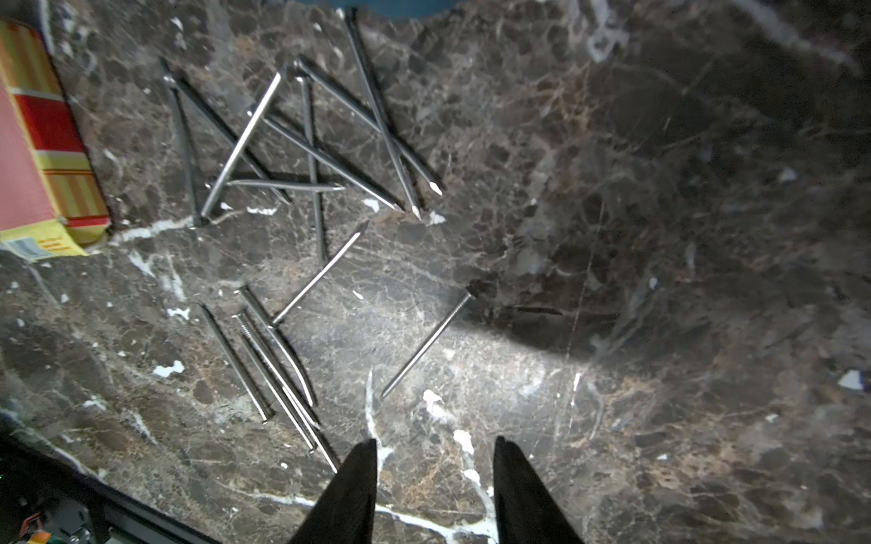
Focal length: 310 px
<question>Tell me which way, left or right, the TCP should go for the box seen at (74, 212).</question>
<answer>Should be left.</answer>
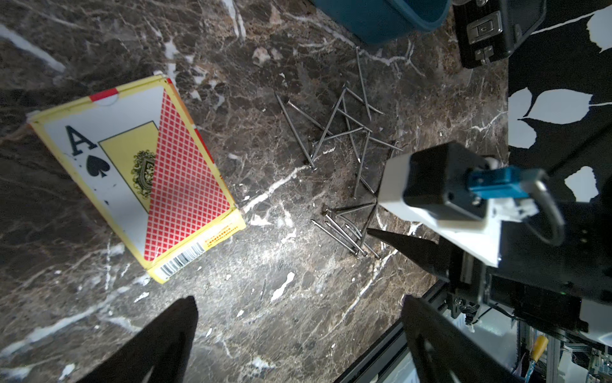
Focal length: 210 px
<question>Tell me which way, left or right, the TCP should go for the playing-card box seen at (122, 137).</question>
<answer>Should be left.</answer>
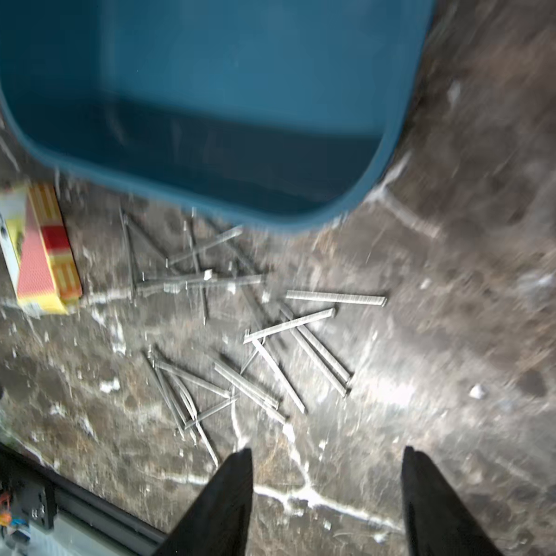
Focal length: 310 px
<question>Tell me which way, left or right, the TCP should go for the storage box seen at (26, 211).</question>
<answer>Should be left.</answer>
